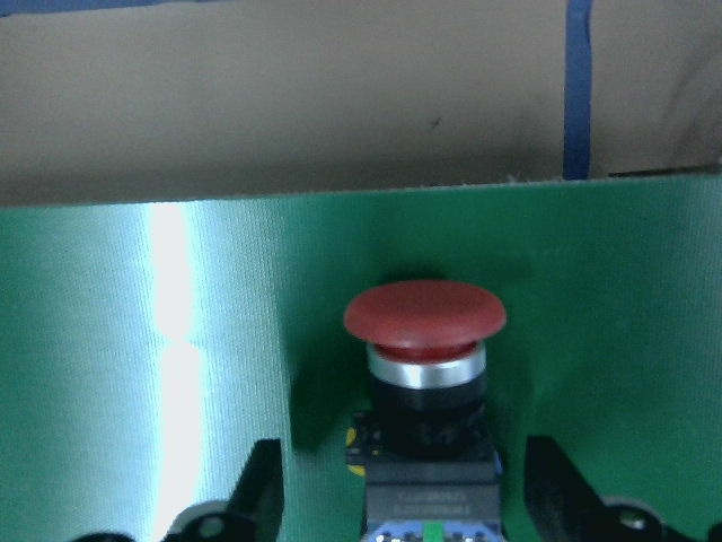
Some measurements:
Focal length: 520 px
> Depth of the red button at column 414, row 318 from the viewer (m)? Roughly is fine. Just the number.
0.13
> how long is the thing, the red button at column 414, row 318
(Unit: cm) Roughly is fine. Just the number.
4
